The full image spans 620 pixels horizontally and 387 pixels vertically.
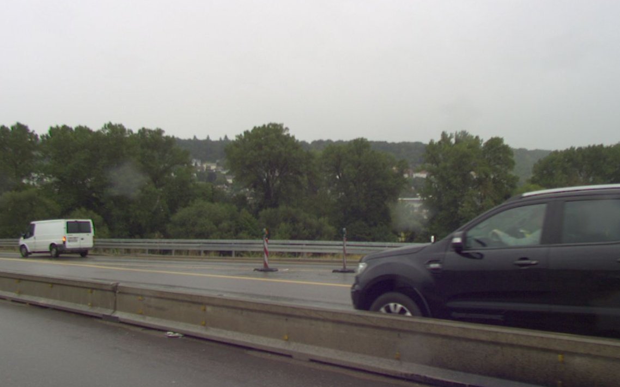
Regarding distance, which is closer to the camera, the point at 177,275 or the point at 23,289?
the point at 23,289

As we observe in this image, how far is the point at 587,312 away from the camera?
478cm

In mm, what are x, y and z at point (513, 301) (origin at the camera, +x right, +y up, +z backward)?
(1970, -1018, -5250)

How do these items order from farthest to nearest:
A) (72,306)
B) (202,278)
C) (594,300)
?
(202,278), (72,306), (594,300)

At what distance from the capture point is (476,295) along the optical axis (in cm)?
542

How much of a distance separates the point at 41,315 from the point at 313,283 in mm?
7377

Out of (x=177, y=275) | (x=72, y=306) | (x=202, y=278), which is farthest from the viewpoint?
(x=177, y=275)

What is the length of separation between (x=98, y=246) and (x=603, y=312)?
28.4 metres

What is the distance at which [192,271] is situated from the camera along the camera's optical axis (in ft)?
69.8

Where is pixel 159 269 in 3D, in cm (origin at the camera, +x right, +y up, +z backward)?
(-616, -303, -2211)

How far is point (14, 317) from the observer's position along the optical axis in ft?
34.9

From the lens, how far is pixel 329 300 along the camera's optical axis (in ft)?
37.3

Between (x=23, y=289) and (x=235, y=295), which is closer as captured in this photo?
(x=23, y=289)

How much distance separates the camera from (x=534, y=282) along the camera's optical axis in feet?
16.7

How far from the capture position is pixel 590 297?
474 cm

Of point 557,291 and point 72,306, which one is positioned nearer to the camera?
point 557,291

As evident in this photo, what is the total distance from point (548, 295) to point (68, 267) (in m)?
22.5

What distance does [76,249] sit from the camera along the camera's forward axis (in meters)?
28.2

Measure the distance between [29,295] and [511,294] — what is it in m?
9.19

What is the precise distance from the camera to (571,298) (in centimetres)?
482

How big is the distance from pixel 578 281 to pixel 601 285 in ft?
0.63

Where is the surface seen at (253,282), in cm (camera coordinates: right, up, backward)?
(-165, -253, -1580)

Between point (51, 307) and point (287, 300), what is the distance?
4514 millimetres
